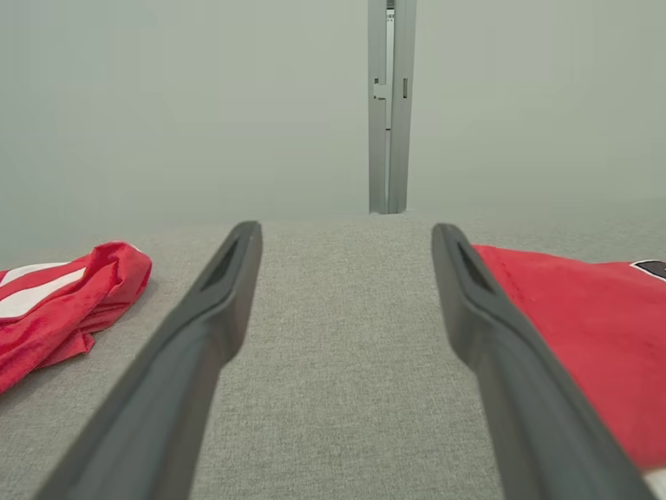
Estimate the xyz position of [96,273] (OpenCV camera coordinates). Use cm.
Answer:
(-19.8, 2.0, 35.4)

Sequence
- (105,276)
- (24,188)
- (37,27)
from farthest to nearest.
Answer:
(24,188) > (37,27) > (105,276)

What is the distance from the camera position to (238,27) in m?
0.69

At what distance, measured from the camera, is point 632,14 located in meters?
0.71

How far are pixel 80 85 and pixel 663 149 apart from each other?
1.14 meters

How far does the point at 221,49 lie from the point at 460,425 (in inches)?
26.91

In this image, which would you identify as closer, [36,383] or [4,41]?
[36,383]

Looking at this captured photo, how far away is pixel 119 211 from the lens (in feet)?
2.74

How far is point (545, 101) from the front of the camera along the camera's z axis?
777 mm

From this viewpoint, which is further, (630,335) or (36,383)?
(36,383)

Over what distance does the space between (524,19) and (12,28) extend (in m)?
0.88

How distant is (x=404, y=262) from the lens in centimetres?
42.1

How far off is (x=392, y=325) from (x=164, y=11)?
2.132 ft

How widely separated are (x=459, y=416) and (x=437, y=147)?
63.2cm

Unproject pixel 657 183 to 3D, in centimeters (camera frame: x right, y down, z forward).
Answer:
(68.9, -14.0, 87.7)

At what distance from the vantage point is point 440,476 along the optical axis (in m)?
0.24

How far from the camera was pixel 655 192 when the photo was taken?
88.7 centimetres

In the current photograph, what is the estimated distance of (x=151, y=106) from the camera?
74.0 centimetres

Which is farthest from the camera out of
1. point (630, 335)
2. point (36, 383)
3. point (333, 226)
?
point (333, 226)

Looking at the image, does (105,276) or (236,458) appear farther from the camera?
(105,276)

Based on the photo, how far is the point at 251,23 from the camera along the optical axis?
68.4cm

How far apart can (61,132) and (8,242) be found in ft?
0.93

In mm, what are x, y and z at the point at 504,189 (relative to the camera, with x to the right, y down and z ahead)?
(352, -125, 861)
